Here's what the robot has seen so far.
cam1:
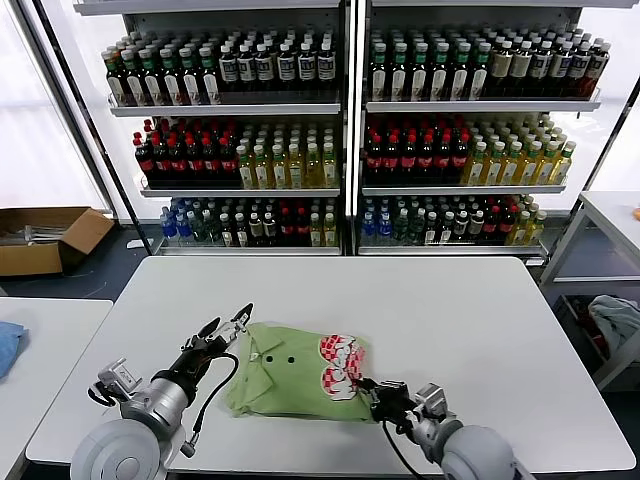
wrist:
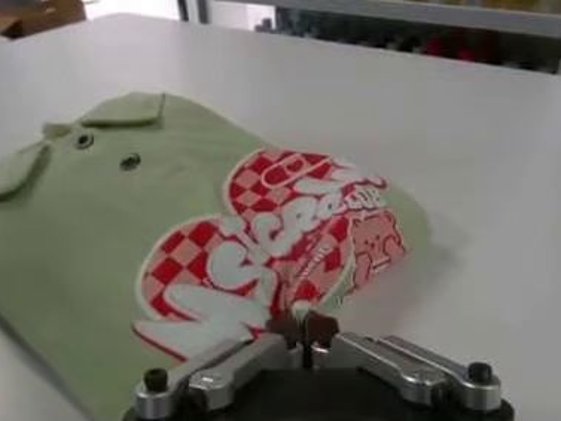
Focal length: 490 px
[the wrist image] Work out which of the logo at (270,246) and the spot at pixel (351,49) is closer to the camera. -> The nearer one is the logo at (270,246).
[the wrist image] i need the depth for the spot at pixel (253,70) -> Maybe 57 centimetres.
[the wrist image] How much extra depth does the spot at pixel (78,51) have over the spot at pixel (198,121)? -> That's about 26 centimetres.
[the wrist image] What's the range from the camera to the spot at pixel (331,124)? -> The camera is 44 centimetres from the spot at pixel (331,124).
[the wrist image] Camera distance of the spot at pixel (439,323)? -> Depth: 25 centimetres.
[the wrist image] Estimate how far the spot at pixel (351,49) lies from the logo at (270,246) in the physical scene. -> They're about 40 centimetres apart.
